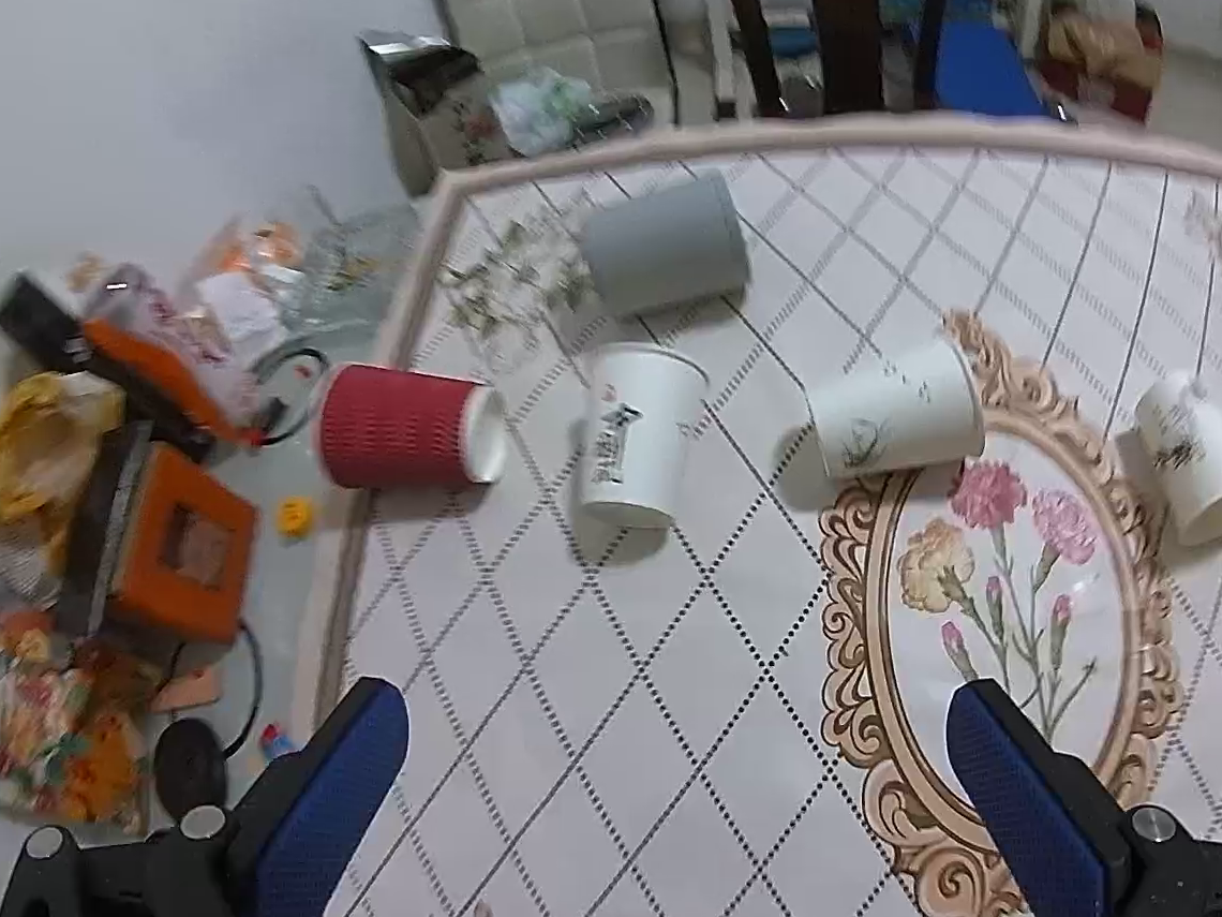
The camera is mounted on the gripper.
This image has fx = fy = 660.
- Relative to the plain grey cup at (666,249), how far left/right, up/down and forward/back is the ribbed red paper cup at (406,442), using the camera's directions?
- 0.154 m left, 0.122 m down and 0.023 m back.
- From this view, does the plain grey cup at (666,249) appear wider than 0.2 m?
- No.
